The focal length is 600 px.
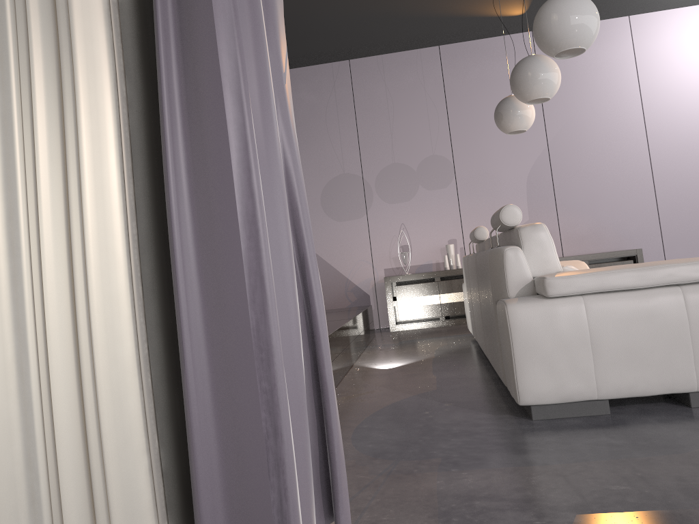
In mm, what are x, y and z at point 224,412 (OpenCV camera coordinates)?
(-177, 257, 860)

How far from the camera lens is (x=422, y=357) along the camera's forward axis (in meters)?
4.18

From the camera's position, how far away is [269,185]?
1038mm

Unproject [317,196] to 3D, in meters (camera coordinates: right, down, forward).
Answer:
(-0.35, -0.40, 6.71)

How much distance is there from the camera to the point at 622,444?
1.89m

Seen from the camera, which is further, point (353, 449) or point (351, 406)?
point (351, 406)

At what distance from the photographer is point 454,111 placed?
657 centimetres

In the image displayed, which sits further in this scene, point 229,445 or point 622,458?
point 622,458

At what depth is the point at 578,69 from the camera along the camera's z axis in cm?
642

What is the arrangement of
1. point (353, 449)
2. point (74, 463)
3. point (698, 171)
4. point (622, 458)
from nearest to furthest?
point (74, 463), point (622, 458), point (353, 449), point (698, 171)

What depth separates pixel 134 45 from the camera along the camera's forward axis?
101 cm

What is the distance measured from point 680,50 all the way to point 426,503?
628 cm

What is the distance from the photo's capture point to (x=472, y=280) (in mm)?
3751

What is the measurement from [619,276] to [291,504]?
5.70 feet

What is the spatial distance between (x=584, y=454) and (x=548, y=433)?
0.26 meters

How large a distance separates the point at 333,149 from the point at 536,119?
7.26ft

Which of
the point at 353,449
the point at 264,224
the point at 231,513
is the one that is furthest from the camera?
the point at 353,449

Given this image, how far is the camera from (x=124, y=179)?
0.88 metres

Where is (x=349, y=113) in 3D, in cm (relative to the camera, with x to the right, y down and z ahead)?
(0, -132, 672)

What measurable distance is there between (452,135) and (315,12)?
2030mm

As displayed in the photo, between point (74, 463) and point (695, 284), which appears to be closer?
point (74, 463)

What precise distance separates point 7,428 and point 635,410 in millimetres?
2220

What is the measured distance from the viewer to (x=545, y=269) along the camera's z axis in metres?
2.52
